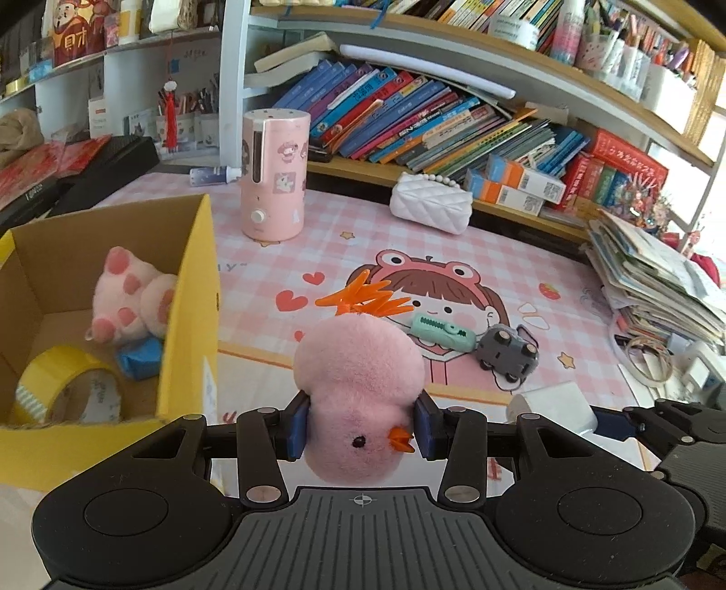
Of the pair the yellow box seen at <190, 317> and the tabletop seen at <521, 253>, the one farther out is the tabletop.
The distance from the camera to the paw plush seen at <129, 295> is twenty-three centimetres.
Checking point <311, 480> against point <266, 335>, the one with less depth is point <311, 480>.
The camera is separated from point <454, 445> by eight centimetres.
